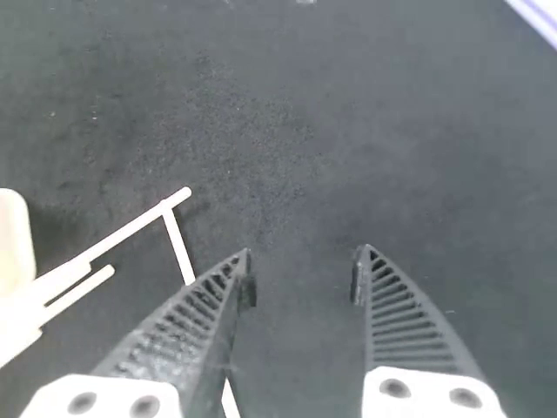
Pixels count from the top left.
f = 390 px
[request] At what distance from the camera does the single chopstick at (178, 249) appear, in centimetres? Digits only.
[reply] 22.0
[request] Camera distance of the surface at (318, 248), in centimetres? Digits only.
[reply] 22.1
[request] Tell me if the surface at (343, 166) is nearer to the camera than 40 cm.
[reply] yes
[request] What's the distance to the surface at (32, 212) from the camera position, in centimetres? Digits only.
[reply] 23.0
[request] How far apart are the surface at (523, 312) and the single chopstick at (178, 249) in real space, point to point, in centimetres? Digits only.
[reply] 18.7
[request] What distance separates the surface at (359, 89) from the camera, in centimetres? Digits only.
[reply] 25.1
